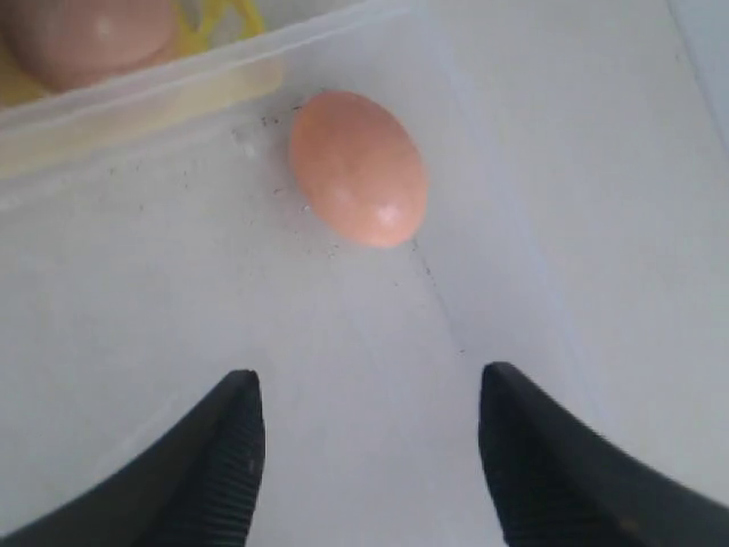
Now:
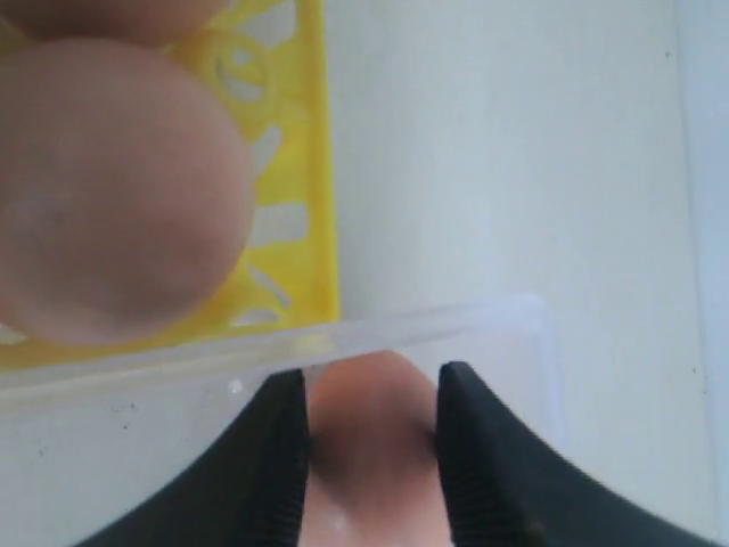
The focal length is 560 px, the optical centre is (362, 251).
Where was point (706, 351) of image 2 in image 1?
[674, 59]
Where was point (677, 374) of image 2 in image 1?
[645, 85]
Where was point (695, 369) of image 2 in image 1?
[665, 77]
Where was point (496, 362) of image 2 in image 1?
[456, 111]
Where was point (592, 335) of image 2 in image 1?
[544, 71]
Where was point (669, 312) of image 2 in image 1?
[622, 34]
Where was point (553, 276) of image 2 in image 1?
[490, 31]
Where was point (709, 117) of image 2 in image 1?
out of view
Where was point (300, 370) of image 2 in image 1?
on the gripper
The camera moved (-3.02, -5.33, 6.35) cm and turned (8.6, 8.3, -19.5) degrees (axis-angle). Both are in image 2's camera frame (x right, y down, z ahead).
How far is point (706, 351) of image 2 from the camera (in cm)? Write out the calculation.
Same point in image 1: (674, 59)
Lens distortion: small
Corrected for the turn = (674, 59) rotated by (-8.6, -8.3, 19.5) degrees = (597, 247)
Disparity in x = 597 - 706 = -109 px
Pixels from centre = 597 - 362 = 235 px
Depth = (focal length · move right - pixels from centre · move ahead) / disparity = (560 · (-3.02) - 235 · 6.35) / (-109) = (-1691.2 - 1492.25) / (-109) = -3183.45 / (-109) = 29.2 cm
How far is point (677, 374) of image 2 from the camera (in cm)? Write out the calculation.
Same point in image 1: (645, 85)
Lens distortion: small
Corrected for the turn = (645, 85) rotated by (-8.6, -8.3, 19.5) degrees = (568, 261)
Disparity in y = 261 - 374 = -113 px
Pixels from centre = 261 - 251 = 10 px
Depth = (focal length · move down - pixels from centre · move ahead) / disparity = (560 · (-5.33) - 10 · 6.35) / (-113) = (-2984.8 - 63.5) / (-113) = -3048.3 / (-113) = 27.0 cm
